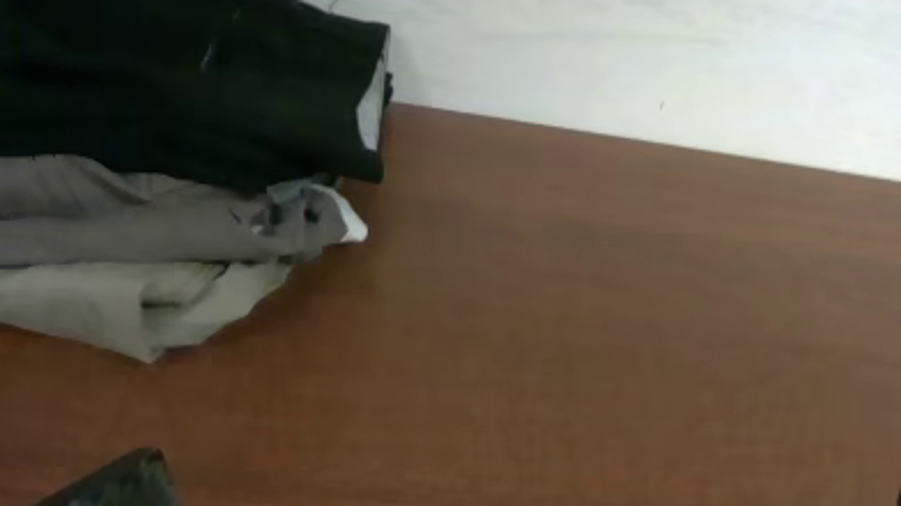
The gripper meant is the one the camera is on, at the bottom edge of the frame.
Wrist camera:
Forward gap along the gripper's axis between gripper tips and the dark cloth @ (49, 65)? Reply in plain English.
For the fingertips to be even with the dark cloth @ (49, 65), the arm must advance 273 mm.
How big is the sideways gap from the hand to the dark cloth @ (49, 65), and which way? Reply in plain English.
Measured left/right from the fingertips, the dark cloth @ (49, 65) sits 233 mm left.
